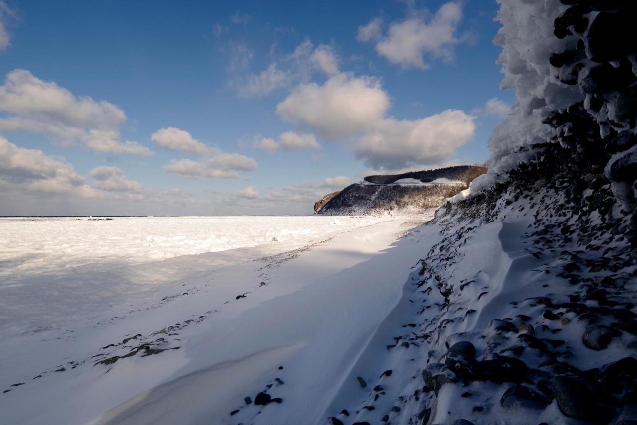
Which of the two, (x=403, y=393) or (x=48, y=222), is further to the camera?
(x=48, y=222)

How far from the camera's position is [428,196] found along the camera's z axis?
52357 mm

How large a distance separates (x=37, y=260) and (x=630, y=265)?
51.7 ft

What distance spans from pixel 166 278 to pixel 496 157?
937 centimetres

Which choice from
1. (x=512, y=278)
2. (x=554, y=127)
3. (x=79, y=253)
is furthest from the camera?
(x=79, y=253)

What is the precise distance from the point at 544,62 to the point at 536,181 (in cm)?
288

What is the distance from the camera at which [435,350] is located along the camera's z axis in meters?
2.35

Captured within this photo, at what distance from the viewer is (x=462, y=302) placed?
279 cm

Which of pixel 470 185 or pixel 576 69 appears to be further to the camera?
pixel 470 185

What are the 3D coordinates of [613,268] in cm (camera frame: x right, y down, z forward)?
(224, 43, 226)

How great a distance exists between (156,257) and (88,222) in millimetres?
41823

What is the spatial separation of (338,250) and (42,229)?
97.9ft

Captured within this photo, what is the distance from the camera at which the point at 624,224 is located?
102 inches

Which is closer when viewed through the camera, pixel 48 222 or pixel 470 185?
pixel 470 185

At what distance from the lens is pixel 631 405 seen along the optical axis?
1127mm

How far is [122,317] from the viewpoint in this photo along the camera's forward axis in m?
5.85

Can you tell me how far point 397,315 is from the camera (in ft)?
11.1

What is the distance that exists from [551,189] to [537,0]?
285cm

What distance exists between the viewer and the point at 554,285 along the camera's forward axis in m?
2.33

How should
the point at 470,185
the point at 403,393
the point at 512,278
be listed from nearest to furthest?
the point at 403,393
the point at 512,278
the point at 470,185

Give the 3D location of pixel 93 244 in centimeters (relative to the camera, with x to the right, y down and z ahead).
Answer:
(-1145, 164, 1517)

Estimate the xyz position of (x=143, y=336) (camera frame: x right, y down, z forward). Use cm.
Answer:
(-260, 185, 443)

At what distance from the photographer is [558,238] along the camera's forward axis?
3285 mm
